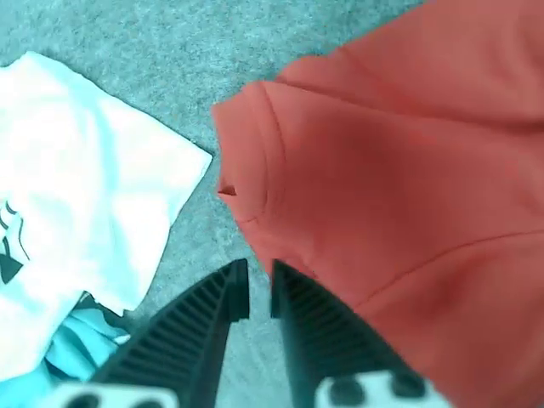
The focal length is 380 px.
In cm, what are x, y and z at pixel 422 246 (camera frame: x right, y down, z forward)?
(7.2, 1.9, 18.2)

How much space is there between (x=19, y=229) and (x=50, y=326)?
0.164ft

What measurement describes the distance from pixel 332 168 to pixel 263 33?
0.247 ft

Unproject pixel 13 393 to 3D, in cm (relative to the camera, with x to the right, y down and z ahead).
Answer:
(-13.1, 9.6, 19.4)

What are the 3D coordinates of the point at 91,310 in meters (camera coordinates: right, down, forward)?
(-0.091, 0.053, 0.195)

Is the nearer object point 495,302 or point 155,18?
point 495,302

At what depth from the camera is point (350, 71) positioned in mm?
183

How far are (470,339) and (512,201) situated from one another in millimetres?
66

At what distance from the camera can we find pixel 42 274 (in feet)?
0.611

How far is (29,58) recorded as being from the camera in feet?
0.670

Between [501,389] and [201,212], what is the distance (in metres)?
0.164

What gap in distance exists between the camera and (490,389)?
0.582 ft

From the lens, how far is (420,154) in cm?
18.1

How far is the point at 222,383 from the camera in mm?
196

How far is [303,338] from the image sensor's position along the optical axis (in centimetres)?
9.3

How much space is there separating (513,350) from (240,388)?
130 millimetres

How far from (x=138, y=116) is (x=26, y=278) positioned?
0.096 meters

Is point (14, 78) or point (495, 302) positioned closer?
point (495, 302)

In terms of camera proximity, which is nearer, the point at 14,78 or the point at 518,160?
the point at 518,160

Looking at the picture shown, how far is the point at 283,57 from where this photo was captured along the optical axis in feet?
0.617

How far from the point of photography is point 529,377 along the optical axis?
17.4 cm
